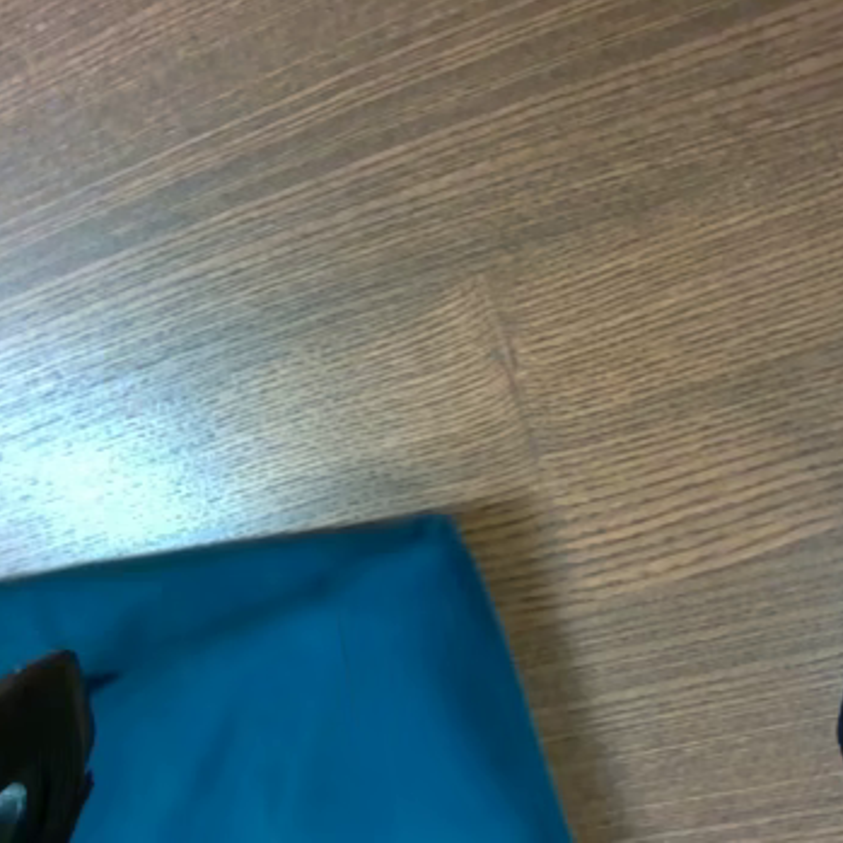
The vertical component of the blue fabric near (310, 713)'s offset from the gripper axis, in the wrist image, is 11.6 cm down.
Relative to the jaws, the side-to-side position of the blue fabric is 5.4 cm left.
